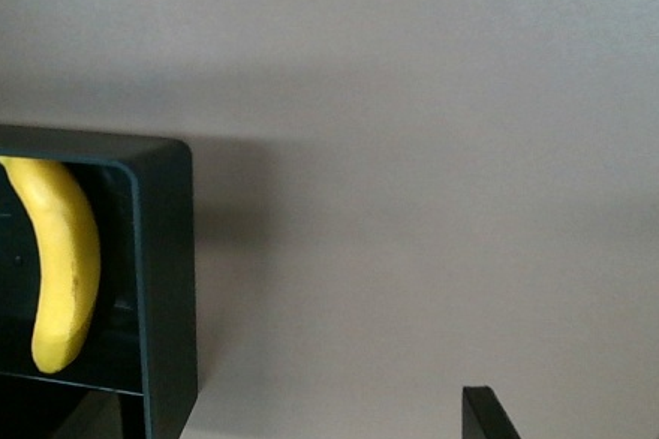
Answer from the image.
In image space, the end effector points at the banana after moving up.
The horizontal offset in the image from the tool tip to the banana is 177 mm to the left.
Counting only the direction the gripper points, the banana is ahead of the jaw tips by 240 mm.
